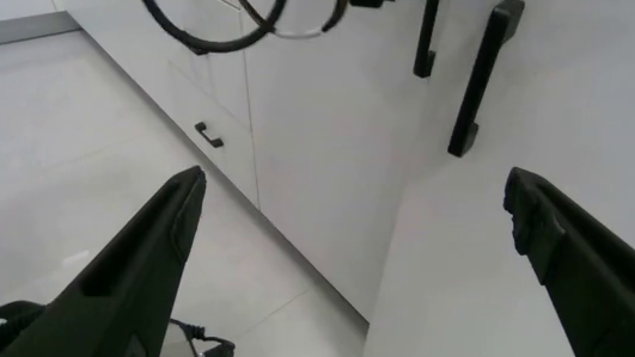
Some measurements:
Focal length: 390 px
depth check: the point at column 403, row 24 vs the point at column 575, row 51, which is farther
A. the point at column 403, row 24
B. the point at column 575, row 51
A
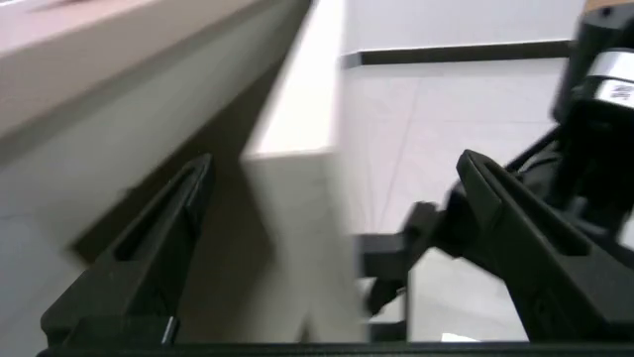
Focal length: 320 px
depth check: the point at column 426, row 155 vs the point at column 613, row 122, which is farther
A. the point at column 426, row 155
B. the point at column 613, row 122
A
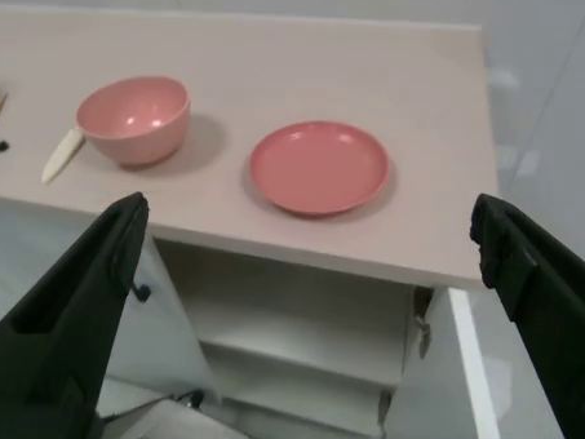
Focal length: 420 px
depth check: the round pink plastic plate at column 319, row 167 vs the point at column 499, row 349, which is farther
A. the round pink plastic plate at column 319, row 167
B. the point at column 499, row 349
B
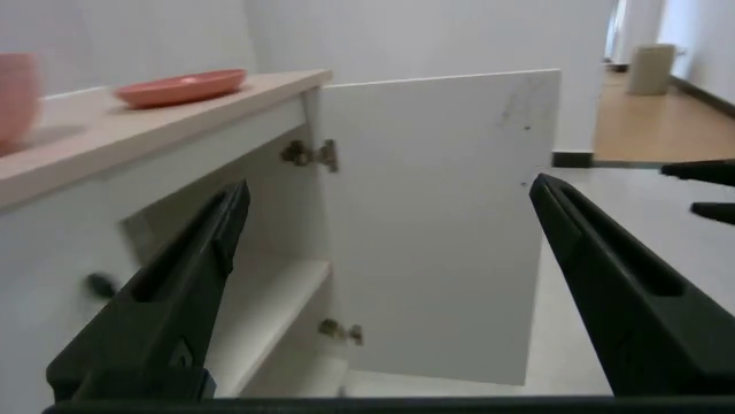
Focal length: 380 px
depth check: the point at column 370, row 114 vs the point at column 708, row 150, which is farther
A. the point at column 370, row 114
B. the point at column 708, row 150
B
